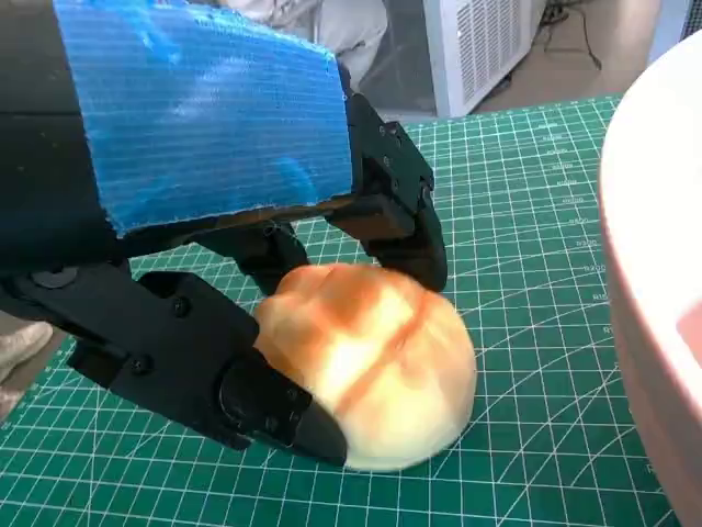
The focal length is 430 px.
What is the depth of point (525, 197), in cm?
21.6
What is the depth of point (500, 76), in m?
1.643
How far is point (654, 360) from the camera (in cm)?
5.1
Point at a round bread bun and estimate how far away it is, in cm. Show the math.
Pixel: (369, 368)
Edge pixels: (331, 263), (412, 465)
Size in pixels = sqrt((412 - 331)^2 + (465 - 263)^2) = 218 px
Physical size: about 6.6 cm
Distance = focal length * physical size / size in pixels = 430 * 6.6 / 218 = 13.0 cm
